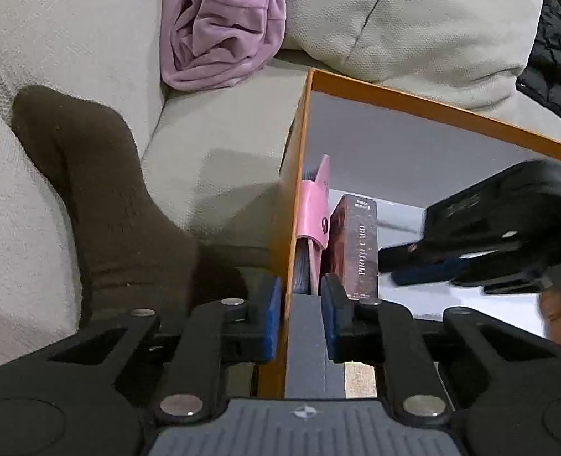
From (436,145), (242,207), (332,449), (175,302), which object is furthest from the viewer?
(242,207)

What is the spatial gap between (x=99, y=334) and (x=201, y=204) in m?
0.248

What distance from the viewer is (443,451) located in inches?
1.97

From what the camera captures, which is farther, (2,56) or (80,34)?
(80,34)

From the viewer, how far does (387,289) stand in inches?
11.93

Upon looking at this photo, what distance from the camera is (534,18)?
1.426ft

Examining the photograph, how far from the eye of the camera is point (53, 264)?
226mm

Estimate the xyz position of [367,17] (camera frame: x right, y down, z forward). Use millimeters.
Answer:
(91, -223, 394)

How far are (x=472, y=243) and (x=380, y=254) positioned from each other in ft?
0.218

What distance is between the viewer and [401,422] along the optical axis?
58 mm

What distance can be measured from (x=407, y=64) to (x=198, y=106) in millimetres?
230

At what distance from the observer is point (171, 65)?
15.27 inches

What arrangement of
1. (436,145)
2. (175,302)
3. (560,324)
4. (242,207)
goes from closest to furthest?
(560,324) < (175,302) < (436,145) < (242,207)

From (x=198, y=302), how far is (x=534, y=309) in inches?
11.04

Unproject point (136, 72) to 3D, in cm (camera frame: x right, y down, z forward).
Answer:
(-12.9, -13.4, 33.3)

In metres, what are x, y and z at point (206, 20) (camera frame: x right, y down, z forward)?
(-0.073, -0.195, 0.354)

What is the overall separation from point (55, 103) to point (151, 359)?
7.31 inches

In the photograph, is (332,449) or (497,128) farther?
(497,128)

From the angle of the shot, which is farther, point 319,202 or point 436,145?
point 436,145

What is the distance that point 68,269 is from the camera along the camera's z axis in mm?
241

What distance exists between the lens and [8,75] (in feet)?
0.618

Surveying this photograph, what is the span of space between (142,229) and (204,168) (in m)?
0.119

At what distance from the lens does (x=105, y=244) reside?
23.3 centimetres
